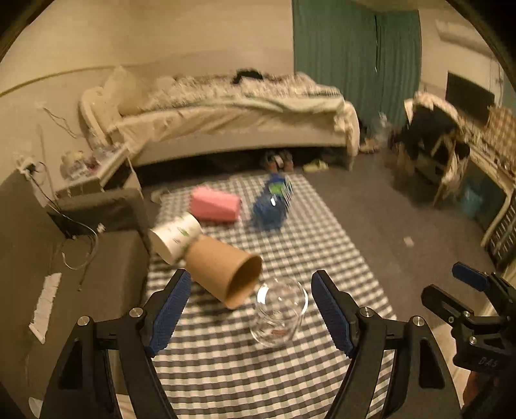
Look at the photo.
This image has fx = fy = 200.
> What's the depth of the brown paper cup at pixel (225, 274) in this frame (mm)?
about 239 mm
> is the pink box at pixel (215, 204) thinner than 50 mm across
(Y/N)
N
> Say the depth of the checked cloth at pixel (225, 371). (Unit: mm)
about 211 mm
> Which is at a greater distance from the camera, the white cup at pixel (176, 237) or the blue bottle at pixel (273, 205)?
the blue bottle
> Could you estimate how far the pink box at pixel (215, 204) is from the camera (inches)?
about 15.5 in
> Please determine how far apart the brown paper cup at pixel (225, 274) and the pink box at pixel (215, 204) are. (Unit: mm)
about 187 mm
